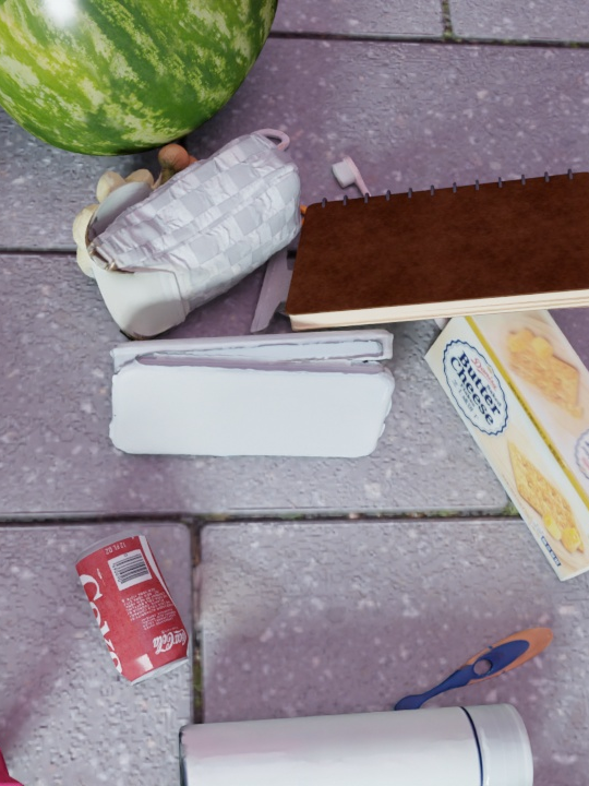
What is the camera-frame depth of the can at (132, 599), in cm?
69.3
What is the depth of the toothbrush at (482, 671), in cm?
72.1
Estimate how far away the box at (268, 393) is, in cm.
73.6
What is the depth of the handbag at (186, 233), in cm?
76.4
